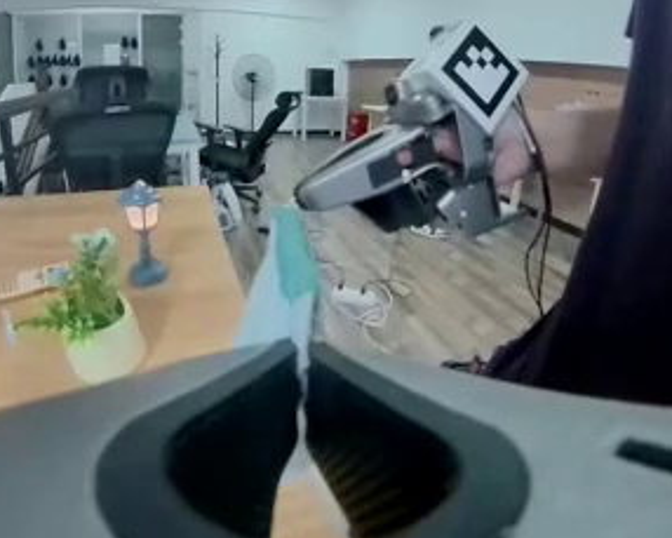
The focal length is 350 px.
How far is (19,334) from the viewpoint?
17.73 inches

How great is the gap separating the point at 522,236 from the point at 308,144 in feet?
11.266

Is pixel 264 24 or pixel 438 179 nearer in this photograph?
pixel 438 179

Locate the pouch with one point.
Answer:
(276,285)

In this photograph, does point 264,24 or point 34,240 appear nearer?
point 34,240

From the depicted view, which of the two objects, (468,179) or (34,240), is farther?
(34,240)

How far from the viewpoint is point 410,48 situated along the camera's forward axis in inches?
152.07

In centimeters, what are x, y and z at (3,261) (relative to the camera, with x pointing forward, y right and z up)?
(58.7, -69.8, -3.1)

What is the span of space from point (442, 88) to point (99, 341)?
0.462 metres

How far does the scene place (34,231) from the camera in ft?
2.348

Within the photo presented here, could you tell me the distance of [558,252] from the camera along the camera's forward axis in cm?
261.8

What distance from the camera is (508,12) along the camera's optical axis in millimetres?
2622

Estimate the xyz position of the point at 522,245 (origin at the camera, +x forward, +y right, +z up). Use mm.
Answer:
(2705, 1478, 132)

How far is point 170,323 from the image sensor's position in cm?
55.0

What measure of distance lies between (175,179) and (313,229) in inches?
55.85

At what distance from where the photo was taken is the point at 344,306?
6.248 ft

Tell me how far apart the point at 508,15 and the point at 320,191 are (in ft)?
12.124

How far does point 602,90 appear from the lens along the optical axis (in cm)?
222.4
